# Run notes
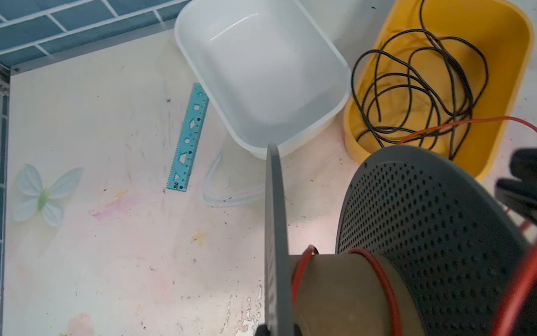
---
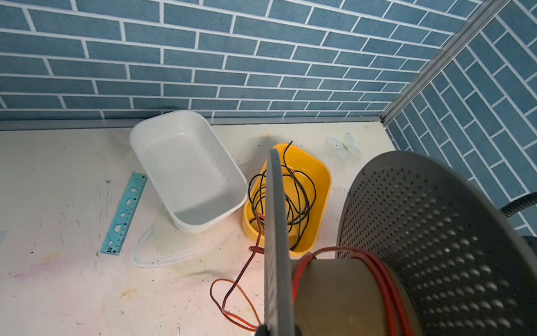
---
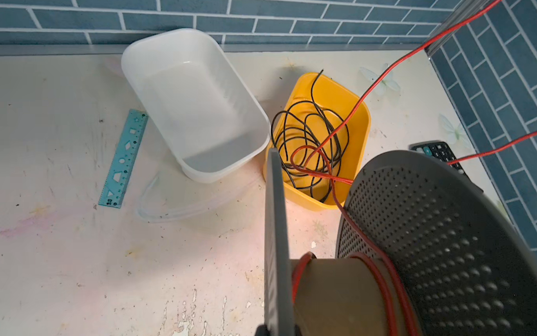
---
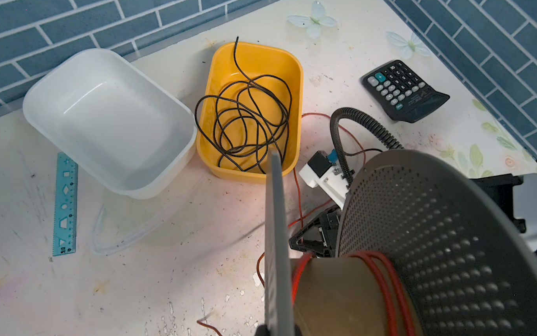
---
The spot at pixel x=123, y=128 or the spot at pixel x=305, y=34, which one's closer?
The spot at pixel x=123, y=128.
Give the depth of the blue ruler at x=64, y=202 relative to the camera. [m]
Roughly 0.425 m.
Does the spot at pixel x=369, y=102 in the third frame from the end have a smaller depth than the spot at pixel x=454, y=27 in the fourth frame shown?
Nope.
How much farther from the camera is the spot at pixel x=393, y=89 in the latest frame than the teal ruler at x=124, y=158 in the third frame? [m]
0.131 m.
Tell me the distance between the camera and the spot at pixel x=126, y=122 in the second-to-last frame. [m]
Roughly 0.450 m.
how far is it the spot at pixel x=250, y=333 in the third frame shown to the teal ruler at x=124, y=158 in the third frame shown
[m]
Roughly 0.320 m.
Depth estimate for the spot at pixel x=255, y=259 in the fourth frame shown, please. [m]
Roughly 0.422 m.
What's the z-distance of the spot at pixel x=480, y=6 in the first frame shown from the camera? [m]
Roughly 0.335 m.
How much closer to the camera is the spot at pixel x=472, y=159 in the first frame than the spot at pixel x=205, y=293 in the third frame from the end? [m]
0.180 m.
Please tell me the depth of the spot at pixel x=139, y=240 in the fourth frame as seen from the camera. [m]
Roughly 0.416 m.
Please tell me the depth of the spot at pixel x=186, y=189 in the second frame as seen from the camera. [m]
Roughly 0.571 m.
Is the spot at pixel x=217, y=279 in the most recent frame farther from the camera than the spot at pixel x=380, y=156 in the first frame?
Yep.
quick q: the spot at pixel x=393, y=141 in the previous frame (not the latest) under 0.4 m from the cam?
Nope.
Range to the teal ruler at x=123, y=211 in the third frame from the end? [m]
Roughly 0.510 m.
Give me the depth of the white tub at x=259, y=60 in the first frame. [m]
Roughly 0.419 m.
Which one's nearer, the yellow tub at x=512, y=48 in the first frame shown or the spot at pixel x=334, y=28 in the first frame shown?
The yellow tub at x=512, y=48 in the first frame shown.
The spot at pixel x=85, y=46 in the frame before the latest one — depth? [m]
Roughly 0.497 m.
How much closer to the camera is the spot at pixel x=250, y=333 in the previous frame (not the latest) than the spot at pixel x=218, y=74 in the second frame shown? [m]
0.227 m.
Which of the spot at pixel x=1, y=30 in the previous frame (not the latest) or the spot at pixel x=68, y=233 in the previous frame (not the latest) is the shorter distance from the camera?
The spot at pixel x=68, y=233 in the previous frame (not the latest).
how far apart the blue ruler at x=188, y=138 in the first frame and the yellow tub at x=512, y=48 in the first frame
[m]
Roughly 0.441 m.
